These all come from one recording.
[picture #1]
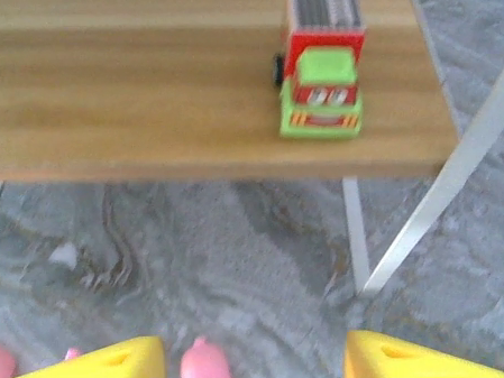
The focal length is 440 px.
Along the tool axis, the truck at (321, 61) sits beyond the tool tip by 88 millimetres.
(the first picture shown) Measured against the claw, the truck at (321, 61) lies right.
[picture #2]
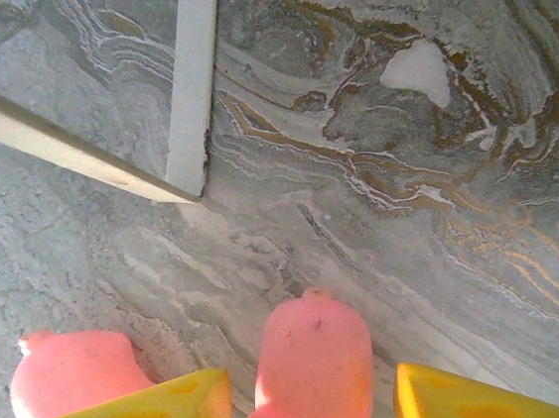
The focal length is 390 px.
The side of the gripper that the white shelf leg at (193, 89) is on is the left.
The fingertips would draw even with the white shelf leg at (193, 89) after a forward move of 56 millimetres.
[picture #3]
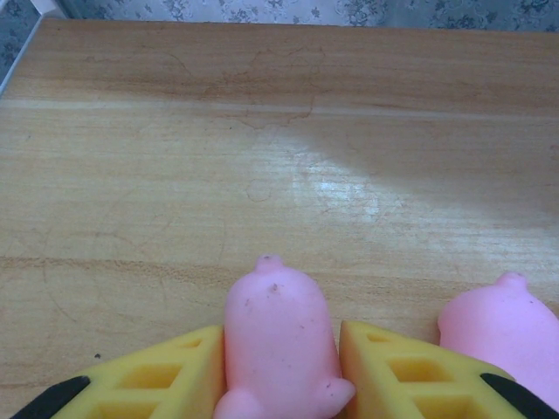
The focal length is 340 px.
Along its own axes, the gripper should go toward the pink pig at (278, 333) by 2 millimetres to the left and 16 millimetres up.
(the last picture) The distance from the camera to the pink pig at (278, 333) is 74 millimetres.
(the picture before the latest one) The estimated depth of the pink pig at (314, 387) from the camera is 90 millimetres.
